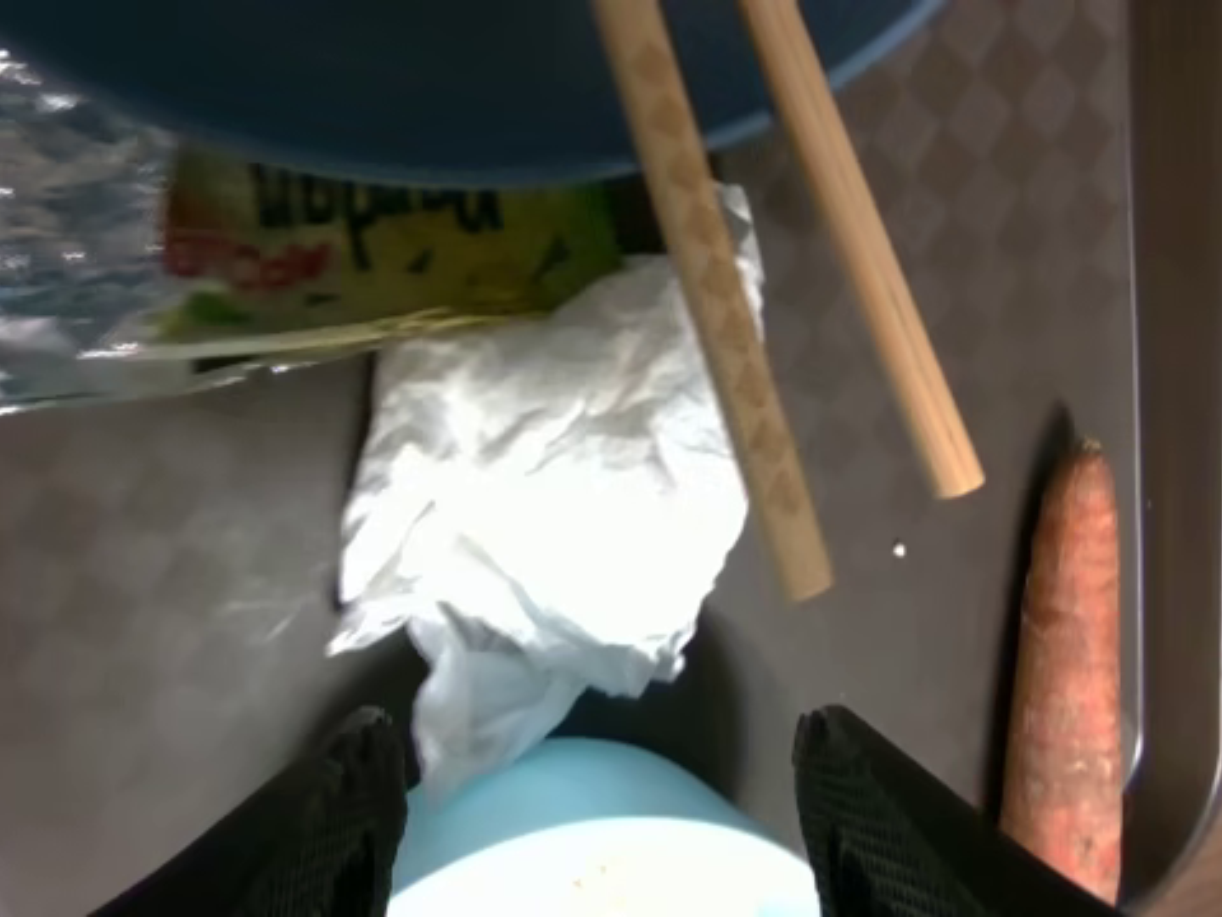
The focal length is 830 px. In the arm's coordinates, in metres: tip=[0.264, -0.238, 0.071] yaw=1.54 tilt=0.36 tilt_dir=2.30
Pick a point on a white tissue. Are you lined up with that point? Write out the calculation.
White tissue: pixel (543, 520)
Spot straight below the gripper: (500, 577)
Gap right in the image ≈ 0.008 m
Gap up in the image ≈ 0.011 m
Image right, in the arm's axes = (cos(yaw), sin(yaw)) = (cos(1.54), sin(1.54)) = (0.031, 1.000)
Image up, in the arm's axes = (-sin(yaw), cos(yaw)) = (-1.000, 0.031)
Move = gap right × image right + gap up × image up = 0.008 × (0.031, 1.000) + 0.011 × (-1.000, 0.031) = (-0.011, 0.008) m
Target = tip + move = (0.264, -0.238) + (-0.011, 0.008) = (0.253, -0.230) m
Length of the move = √((-0.011)² + 0.008²) = 0.014 m
Lined up (within 0.02 m)? 0.014 < 0.02, so yes
